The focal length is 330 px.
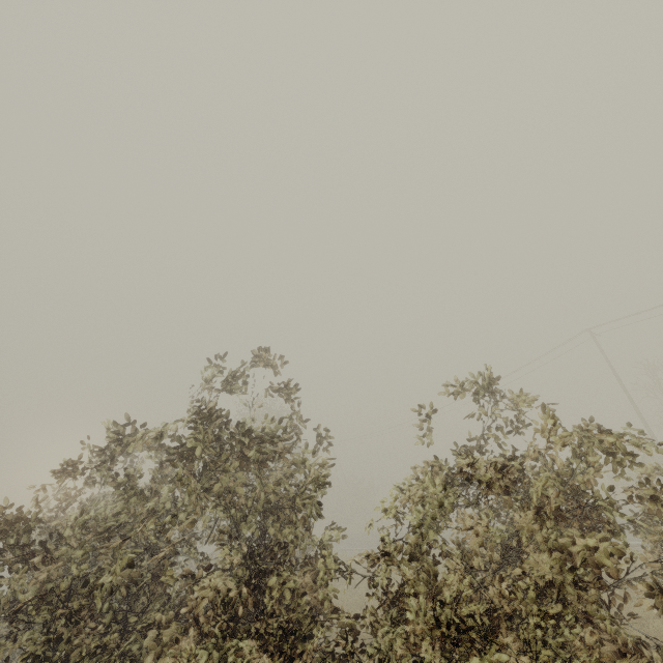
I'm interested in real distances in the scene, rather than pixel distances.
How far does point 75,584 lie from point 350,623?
4.67m

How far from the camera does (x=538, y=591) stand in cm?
293

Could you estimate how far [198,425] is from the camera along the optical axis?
5.11 metres

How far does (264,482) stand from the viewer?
5.53 m

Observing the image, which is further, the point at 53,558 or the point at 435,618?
the point at 53,558

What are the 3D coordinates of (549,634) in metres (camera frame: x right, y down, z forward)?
(1.70, 2.36, 2.59)

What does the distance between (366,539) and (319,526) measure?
2340 cm

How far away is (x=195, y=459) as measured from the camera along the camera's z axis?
17.4 ft

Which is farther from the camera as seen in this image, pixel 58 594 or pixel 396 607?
pixel 58 594

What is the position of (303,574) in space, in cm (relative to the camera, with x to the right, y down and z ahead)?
(-49, 417, 568)

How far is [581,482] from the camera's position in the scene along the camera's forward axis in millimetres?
4051

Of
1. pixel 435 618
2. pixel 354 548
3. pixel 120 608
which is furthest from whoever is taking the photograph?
pixel 354 548

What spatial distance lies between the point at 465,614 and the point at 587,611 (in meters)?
1.04

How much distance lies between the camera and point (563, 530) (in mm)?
3410

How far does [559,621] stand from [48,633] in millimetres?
5971

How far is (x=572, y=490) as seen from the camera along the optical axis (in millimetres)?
4160

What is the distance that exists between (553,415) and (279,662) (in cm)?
395

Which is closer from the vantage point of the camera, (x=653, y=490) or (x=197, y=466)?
(x=653, y=490)

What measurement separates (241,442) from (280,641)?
2.46m

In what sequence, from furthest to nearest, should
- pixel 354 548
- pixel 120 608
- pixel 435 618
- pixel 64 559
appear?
pixel 354 548 > pixel 120 608 > pixel 64 559 > pixel 435 618
